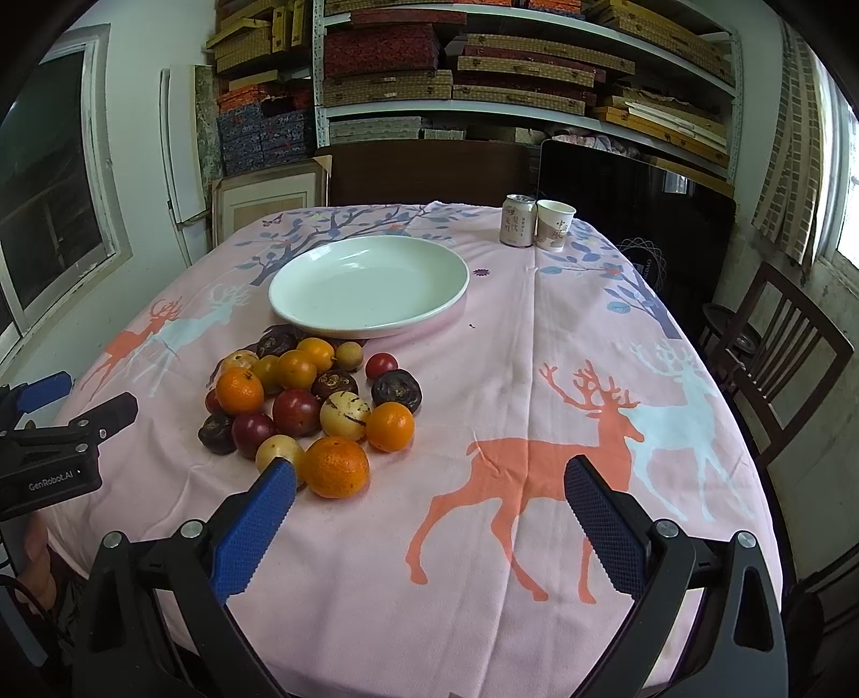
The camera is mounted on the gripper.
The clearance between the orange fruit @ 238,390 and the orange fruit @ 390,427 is 9.6 cm.
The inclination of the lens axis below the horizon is 38 deg.
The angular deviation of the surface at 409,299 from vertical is 88 deg.
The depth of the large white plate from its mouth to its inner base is 2.9 cm.
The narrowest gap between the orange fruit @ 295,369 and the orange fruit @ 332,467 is 7.4 cm.
